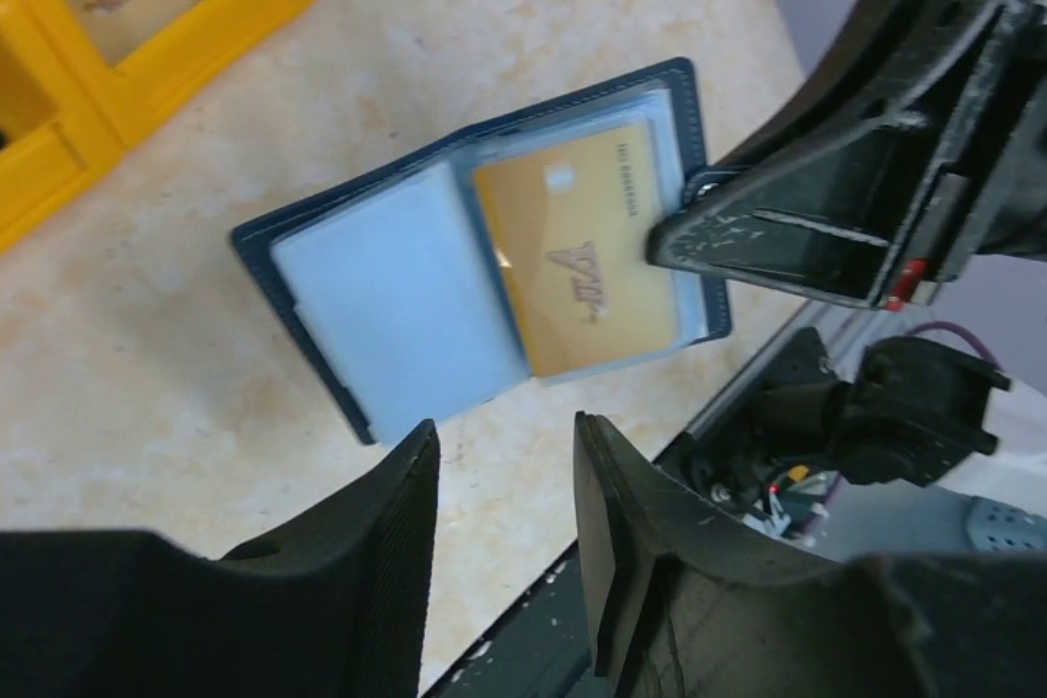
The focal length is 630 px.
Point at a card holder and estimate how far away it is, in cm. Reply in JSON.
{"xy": [455, 279], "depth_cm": 20.8}
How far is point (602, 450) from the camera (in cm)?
11.7
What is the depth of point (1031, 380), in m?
0.627
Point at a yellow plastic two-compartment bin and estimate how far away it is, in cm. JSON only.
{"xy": [74, 71], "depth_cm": 21.3}
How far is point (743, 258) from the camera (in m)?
0.218
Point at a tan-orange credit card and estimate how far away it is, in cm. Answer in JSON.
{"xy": [570, 204], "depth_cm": 20.5}
